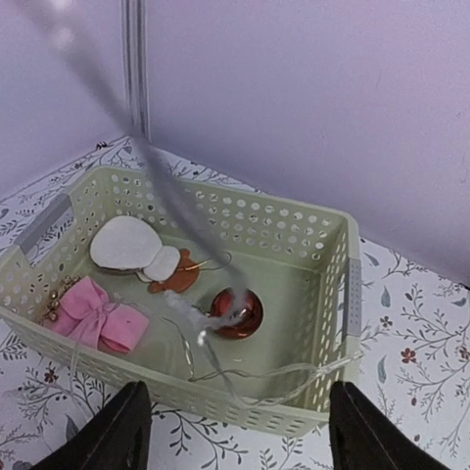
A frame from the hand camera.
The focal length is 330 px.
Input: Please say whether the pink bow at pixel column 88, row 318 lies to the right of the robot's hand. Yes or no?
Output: No.
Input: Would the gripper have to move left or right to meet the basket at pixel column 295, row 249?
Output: I'm going with right.
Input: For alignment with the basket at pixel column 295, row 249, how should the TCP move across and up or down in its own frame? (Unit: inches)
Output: It's 2.4 inches right and 3.4 inches down in the gripper's frame.
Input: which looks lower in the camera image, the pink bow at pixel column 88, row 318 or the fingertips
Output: In the camera image, the fingertips appear lower than the pink bow at pixel column 88, row 318.
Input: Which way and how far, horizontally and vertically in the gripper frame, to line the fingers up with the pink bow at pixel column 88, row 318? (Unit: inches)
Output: It's 5.4 inches left and 4.0 inches down.
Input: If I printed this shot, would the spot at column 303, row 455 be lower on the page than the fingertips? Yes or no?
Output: Yes.
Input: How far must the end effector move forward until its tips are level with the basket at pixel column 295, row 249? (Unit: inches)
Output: About 10.0 inches along the axis.
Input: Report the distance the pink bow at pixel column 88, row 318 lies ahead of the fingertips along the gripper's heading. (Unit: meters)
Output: About 0.150 meters, forward only.
